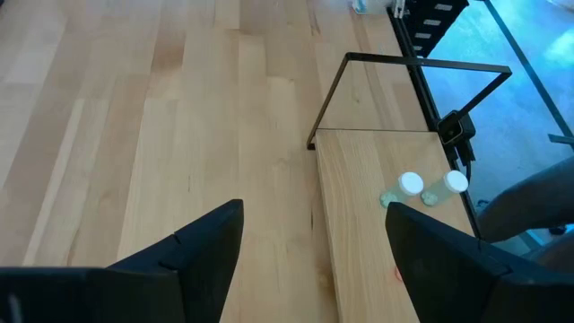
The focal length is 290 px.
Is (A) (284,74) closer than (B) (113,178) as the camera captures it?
No

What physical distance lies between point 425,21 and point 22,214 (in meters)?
1.376

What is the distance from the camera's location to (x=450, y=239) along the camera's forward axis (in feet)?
0.238

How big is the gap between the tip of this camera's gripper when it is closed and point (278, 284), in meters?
0.275

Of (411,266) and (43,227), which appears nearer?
(411,266)

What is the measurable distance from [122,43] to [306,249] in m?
0.445

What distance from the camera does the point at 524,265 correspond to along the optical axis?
0.061 metres

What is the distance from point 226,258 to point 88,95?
0.456 meters

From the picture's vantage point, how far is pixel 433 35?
124.4 cm

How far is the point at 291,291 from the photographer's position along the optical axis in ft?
1.152

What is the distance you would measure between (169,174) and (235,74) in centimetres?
20.6

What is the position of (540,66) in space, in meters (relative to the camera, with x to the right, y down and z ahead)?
(1.846, -0.718, 2.113)

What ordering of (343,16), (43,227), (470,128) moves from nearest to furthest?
(43,227) < (470,128) < (343,16)

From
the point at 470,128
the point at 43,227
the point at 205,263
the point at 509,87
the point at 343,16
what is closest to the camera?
the point at 205,263

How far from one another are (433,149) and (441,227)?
39.5 centimetres

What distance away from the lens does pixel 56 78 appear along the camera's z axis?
427mm

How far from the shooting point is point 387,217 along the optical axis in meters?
0.105

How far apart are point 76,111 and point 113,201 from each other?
0.154m

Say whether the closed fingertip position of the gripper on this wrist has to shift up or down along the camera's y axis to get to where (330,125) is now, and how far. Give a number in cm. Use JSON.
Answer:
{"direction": "up", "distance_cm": 8.3}

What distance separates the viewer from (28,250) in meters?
0.323

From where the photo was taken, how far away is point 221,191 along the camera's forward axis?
15.47 inches

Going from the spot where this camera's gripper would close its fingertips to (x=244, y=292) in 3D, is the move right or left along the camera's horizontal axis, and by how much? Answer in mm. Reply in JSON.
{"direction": "left", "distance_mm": 64}

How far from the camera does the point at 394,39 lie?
2.000 ft

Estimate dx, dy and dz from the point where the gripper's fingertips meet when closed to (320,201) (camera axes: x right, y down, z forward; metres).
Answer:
(0.034, 0.033, 0.302)

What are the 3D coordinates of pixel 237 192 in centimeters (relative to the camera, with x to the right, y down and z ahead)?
(-7.2, 3.8, 39.7)

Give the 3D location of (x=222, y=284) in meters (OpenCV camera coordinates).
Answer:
(-0.020, 0.035, 0.085)

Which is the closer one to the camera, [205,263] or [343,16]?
[205,263]
